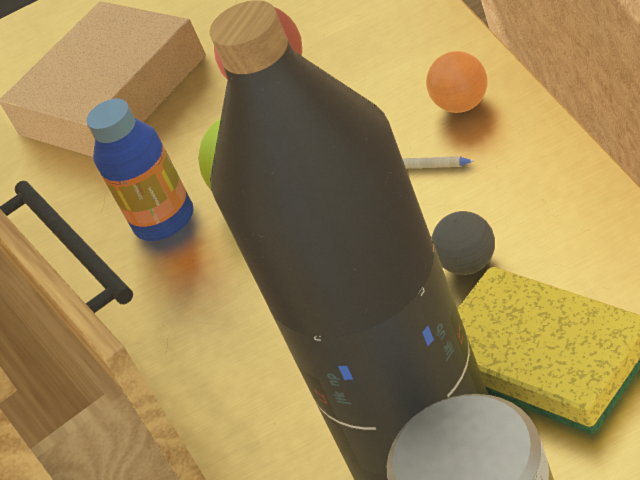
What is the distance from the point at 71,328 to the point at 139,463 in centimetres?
8.0

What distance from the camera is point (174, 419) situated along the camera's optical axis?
0.90 metres

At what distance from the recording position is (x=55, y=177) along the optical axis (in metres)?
1.11

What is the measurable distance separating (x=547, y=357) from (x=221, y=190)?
0.25m

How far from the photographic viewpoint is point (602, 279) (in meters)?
0.87

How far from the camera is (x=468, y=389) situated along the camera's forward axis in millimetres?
754

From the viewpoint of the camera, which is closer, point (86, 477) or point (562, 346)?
point (86, 477)

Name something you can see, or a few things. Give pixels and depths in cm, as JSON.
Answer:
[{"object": "sponge", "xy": [551, 348], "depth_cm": 81.5}]

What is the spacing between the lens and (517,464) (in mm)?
662

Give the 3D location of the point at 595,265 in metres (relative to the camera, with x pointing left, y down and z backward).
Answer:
(-0.168, 0.016, -0.881)

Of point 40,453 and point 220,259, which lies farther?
point 220,259

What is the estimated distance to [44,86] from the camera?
113.6 cm

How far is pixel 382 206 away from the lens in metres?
0.65

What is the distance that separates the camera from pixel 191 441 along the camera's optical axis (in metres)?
0.88

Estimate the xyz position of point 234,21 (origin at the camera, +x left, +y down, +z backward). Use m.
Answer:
(0.036, -0.093, -0.618)

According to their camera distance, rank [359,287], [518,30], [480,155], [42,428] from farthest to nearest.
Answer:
[518,30] > [480,155] > [42,428] > [359,287]

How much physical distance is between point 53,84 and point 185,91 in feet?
0.34

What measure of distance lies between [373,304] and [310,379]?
0.07 m
